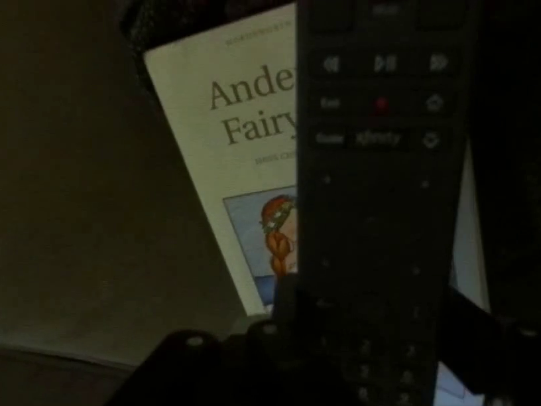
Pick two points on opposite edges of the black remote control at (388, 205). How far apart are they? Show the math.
True size: about 4.2 cm
Opposite edges: (297, 205), (456, 205)
Apparent size = 456 - 297 = 159 px
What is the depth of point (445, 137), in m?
0.119
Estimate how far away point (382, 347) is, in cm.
14.9
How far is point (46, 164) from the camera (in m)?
0.270
